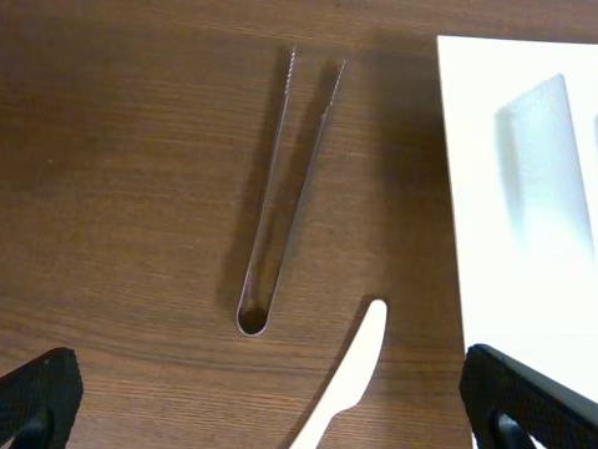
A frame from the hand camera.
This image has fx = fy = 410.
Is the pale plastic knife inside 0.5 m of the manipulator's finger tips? yep
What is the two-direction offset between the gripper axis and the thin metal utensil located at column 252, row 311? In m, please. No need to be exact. left by 0.02 m; down by 0.11 m
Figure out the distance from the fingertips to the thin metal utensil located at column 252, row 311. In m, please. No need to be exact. about 0.19 m
